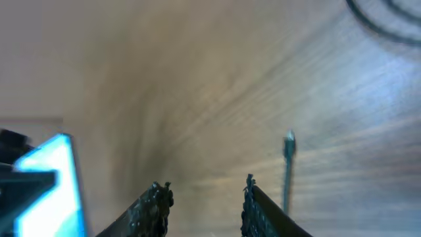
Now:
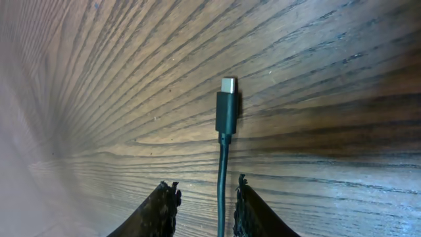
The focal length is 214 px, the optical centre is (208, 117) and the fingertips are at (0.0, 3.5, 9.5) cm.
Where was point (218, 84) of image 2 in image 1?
[284, 136]
